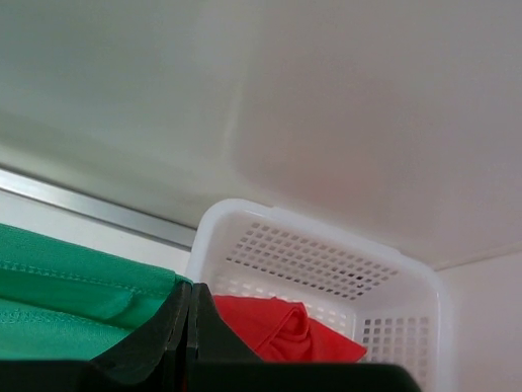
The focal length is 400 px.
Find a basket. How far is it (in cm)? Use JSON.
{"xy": [373, 294], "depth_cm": 44.6}
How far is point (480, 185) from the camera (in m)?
0.279
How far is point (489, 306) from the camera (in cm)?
35.7
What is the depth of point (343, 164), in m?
0.293
